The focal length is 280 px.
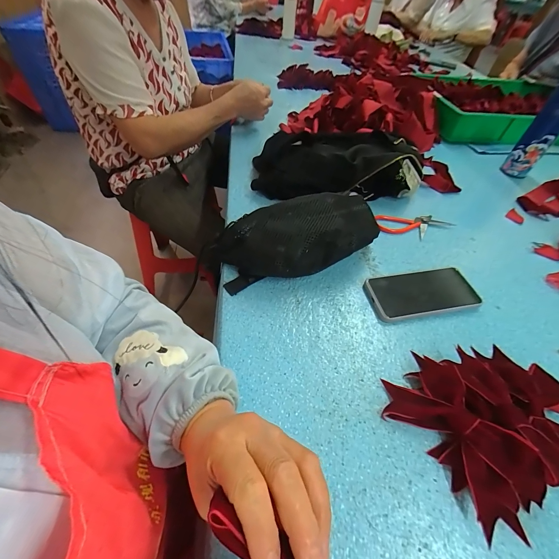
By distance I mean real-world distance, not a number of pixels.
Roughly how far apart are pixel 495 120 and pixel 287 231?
0.74 metres

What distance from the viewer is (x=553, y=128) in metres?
0.59

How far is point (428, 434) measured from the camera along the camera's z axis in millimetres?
305

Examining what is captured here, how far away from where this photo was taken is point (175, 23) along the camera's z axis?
713 millimetres

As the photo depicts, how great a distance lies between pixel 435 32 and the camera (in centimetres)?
151.5

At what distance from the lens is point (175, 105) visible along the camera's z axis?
71.6 cm

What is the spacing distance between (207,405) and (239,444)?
8.2cm

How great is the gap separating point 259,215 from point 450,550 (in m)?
0.41

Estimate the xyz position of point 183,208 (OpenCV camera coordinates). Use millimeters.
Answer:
(-255, -189, 743)

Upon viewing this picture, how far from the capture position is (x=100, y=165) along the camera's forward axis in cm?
75.5

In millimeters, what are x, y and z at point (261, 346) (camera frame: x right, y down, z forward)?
(-23, 87, 362)

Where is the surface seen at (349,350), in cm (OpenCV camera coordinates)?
(9.2, 9.3, 36.6)

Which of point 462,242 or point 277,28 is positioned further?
point 277,28

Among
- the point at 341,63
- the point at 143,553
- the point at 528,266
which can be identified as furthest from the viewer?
the point at 341,63

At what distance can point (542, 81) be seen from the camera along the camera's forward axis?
36.79 inches

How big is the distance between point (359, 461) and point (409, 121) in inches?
25.28

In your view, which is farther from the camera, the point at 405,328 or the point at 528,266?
the point at 528,266

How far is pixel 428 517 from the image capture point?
0.855 feet

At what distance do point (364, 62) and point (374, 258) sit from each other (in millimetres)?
1110

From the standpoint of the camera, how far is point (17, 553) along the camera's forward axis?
0.15 metres

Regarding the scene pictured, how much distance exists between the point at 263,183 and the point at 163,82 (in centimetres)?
38.7

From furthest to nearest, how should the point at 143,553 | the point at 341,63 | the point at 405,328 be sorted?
the point at 341,63
the point at 405,328
the point at 143,553

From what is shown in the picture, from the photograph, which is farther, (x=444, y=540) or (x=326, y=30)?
(x=326, y=30)
